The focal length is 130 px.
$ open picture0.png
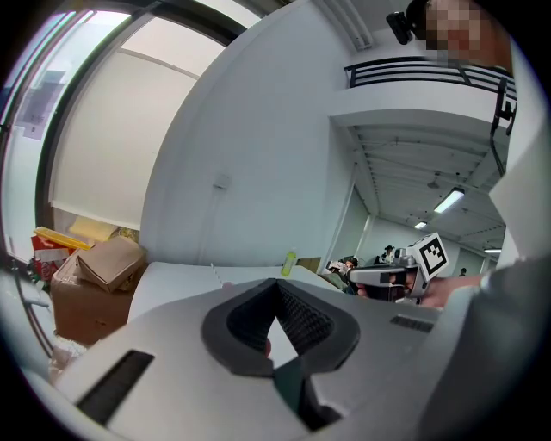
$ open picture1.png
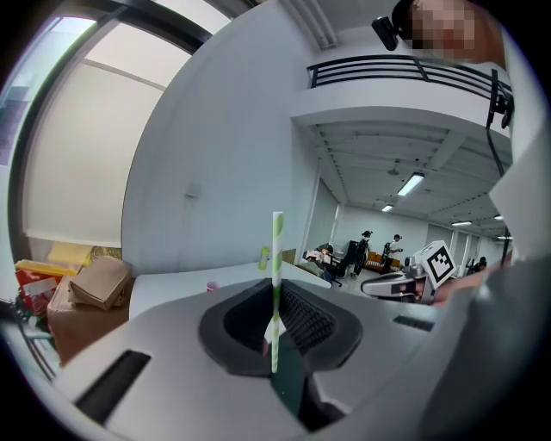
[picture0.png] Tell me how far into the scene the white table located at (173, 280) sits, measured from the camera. Depth: 45.6 cm.
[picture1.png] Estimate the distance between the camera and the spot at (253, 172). Its depth is about 106.7 cm.
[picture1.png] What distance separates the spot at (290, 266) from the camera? I'd say 113.4 cm.
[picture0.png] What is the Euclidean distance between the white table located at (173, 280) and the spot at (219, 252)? Somewhere around 36.4 cm.
